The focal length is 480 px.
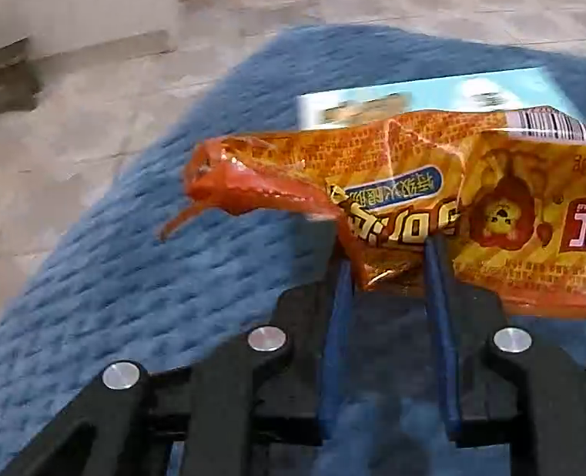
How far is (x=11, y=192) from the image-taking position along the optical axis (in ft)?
3.608

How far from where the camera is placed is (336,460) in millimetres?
136

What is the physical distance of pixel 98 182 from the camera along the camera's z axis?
1.089 meters

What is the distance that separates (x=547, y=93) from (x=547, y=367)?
14.1 centimetres

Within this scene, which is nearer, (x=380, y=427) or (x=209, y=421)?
(x=209, y=421)

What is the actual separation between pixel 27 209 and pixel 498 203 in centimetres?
118.2

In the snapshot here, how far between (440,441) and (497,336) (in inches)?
3.06

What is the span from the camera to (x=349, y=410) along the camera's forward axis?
0.483 ft

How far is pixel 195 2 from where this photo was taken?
1906 mm

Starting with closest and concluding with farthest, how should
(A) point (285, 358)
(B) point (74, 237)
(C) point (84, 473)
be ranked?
(C) point (84, 473)
(A) point (285, 358)
(B) point (74, 237)

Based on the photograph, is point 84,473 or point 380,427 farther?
point 380,427

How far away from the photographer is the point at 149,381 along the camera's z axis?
2.92 inches

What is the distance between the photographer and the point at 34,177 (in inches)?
44.60

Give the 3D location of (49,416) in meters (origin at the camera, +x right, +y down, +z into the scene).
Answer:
(-0.092, 0.070, 0.152)

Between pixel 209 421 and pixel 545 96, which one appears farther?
pixel 545 96

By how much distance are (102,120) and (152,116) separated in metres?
0.167

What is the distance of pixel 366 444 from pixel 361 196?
0.081 meters

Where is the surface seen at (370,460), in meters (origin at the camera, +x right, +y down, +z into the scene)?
(0.020, 0.070, 0.135)

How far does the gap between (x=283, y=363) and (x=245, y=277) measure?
0.369 feet

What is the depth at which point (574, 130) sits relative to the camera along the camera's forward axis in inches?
3.89

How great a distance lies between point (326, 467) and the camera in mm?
135

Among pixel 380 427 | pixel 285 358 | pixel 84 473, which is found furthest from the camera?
pixel 380 427

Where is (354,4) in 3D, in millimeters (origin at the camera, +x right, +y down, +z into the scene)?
(222, -909, 1692)
